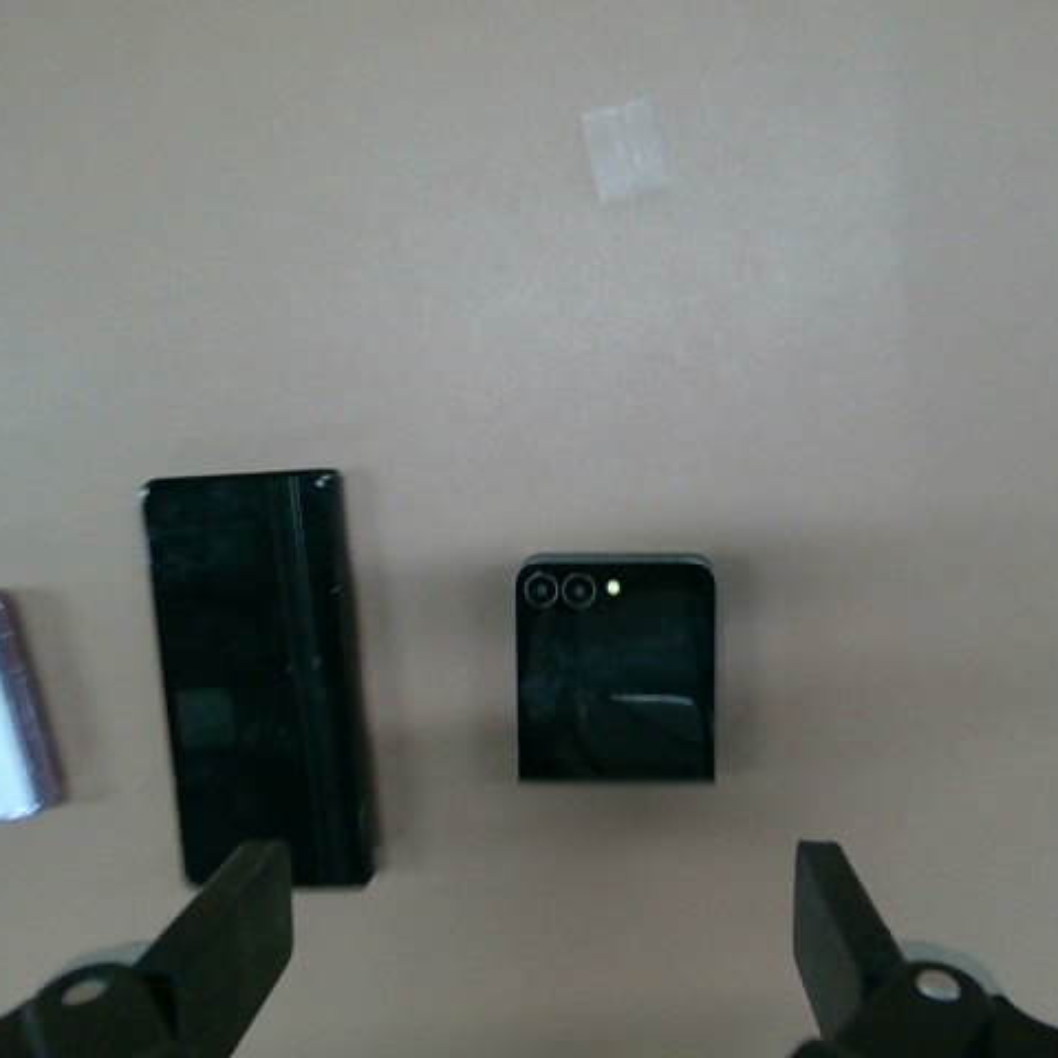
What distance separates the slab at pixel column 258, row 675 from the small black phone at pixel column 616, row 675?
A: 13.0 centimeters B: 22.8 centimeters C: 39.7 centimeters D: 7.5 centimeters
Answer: A: 13.0 centimeters
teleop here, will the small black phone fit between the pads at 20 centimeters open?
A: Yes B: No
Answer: A: Yes
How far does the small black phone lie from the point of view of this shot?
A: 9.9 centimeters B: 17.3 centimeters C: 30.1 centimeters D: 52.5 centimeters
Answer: C: 30.1 centimeters
